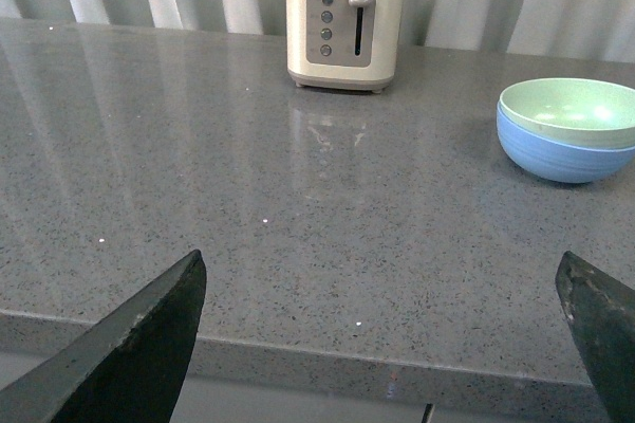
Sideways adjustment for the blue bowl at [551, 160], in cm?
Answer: 18.0 cm to the right to line up with the blue bowl at [551, 160].
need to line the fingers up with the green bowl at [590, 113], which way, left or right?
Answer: I'm going with right.
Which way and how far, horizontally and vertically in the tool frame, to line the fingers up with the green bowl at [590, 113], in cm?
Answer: To line the gripper up with the green bowl at [590, 113] in its own frame, it should move 25.7 cm to the right and 9.2 cm down.
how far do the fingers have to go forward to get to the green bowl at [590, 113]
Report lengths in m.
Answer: Roughly 0.336 m ahead of the tips.
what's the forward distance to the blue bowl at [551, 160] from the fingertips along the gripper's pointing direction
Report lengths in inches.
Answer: Approximately 9.9 in.
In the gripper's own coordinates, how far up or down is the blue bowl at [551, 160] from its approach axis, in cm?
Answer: For the arm to point straight at the blue bowl at [551, 160], its up/down shift in the gripper frame is 10.3 cm down.
